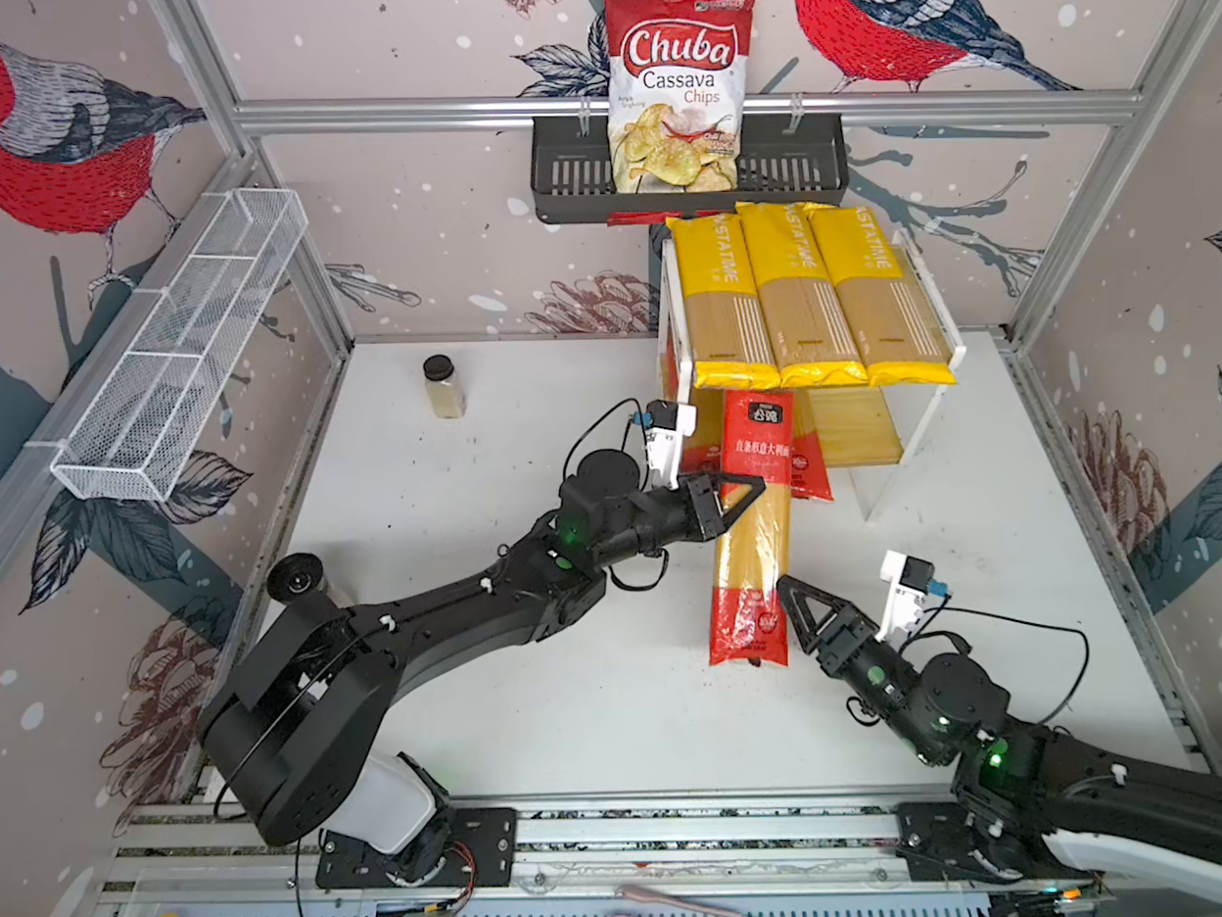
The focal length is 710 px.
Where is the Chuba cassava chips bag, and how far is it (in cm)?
(665, 141), 89.0 cm
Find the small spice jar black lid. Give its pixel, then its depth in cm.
(447, 397), 108.9 cm
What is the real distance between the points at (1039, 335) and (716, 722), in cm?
87.5
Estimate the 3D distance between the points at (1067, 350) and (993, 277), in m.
0.165
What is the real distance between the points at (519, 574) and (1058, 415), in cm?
97.9
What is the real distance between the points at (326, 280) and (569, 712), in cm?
79.2
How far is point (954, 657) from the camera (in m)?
0.610
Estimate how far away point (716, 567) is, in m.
0.736
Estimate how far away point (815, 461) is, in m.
0.862
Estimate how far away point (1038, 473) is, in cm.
106.1
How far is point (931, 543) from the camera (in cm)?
98.0
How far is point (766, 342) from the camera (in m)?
0.745
